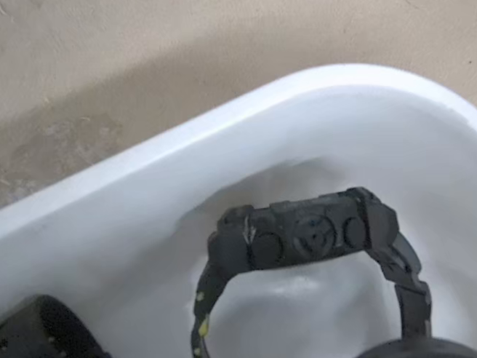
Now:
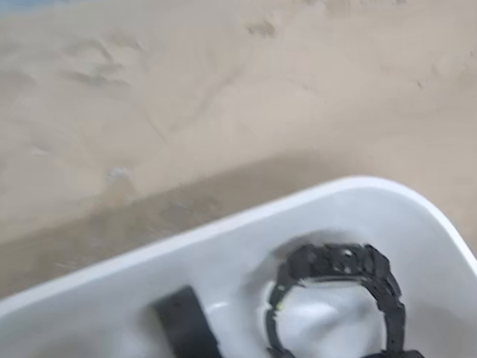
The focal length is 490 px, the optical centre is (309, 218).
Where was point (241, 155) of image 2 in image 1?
[150, 36]
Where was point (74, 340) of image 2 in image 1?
out of view
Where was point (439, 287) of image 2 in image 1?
out of view
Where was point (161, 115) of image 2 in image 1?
out of view
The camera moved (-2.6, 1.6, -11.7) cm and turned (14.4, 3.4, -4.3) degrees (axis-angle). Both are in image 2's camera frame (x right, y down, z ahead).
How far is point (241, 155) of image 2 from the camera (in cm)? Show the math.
Same point in image 1: (150, 36)
Lens distortion: small, but non-square pixels can throw off triangulation
Estimated depth ≈ 31.4 cm
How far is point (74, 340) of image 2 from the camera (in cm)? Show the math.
Same point in image 1: out of view, so can't triangulate
Estimated depth ≈ 22.3 cm
